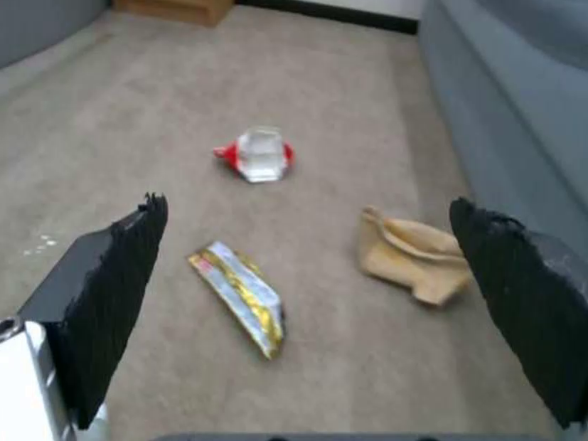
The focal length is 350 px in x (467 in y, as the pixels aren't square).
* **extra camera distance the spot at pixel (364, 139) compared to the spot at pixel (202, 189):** 0.201 meters
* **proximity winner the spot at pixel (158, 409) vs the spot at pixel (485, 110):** the spot at pixel (158, 409)
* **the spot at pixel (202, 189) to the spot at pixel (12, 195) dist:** 0.328 meters
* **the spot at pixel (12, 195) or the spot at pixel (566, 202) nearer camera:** the spot at pixel (566, 202)
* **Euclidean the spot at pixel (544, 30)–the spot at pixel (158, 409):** 0.672 meters
